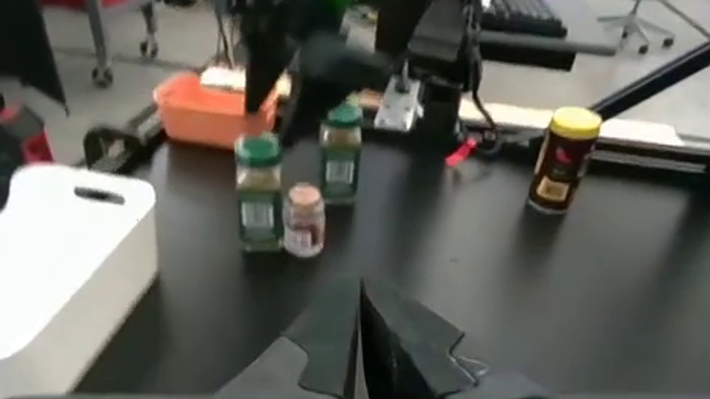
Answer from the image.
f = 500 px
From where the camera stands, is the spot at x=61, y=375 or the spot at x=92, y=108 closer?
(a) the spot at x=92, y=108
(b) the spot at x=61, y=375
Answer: b
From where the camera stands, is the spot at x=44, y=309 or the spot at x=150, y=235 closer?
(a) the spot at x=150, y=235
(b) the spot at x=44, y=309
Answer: b
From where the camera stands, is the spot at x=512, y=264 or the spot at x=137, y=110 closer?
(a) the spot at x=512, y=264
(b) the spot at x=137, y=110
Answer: a
